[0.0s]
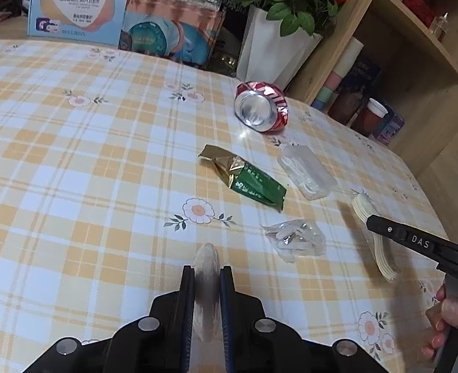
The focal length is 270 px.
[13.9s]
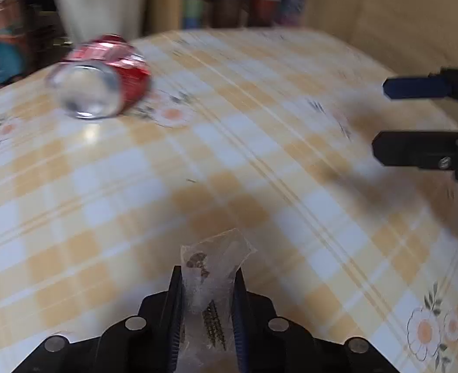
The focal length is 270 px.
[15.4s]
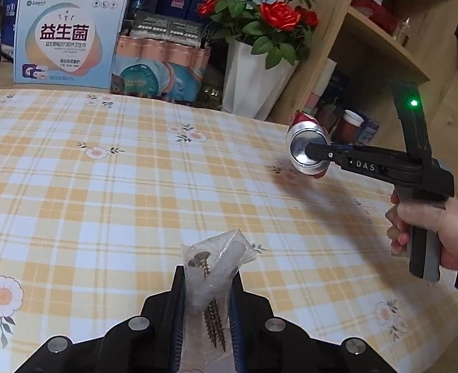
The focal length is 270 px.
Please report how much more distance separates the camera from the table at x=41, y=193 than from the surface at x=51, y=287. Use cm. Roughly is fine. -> Around 7 cm deeper.
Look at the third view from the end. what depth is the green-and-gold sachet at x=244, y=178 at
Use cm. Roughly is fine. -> The camera is 29 cm from the green-and-gold sachet at x=244, y=178.
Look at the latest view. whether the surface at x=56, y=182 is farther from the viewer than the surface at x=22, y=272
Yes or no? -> yes
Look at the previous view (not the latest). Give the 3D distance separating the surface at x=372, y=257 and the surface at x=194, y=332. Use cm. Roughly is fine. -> Somewhere around 13 cm.
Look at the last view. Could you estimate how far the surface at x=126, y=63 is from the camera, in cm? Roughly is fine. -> 49 cm from the camera.
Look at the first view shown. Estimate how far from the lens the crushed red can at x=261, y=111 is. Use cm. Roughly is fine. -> It's 38 cm away.
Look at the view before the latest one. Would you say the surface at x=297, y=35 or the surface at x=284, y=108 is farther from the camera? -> The surface at x=297, y=35 is deeper.
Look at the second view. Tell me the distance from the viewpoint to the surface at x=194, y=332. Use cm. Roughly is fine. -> Depth: 11 cm.
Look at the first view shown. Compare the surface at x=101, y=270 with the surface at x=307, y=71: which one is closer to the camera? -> The surface at x=101, y=270 sits closer.
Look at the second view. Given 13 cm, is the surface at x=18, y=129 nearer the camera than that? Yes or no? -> no
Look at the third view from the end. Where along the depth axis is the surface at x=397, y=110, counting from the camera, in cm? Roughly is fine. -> Close to 77 cm.
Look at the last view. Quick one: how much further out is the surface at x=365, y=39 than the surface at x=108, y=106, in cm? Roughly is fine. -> Close to 29 cm.
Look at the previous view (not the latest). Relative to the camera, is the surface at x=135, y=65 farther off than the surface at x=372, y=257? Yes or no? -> yes
